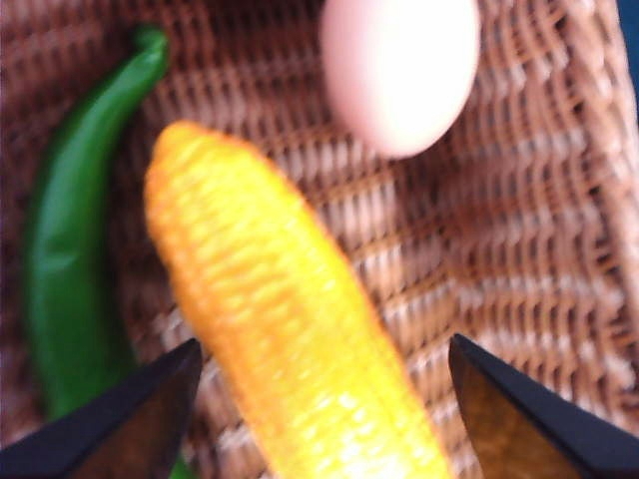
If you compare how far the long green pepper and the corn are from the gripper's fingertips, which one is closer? The corn
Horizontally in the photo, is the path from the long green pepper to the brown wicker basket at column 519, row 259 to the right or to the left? Right
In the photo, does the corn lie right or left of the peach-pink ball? Left
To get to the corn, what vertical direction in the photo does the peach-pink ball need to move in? Down
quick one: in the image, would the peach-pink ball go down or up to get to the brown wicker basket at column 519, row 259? Down
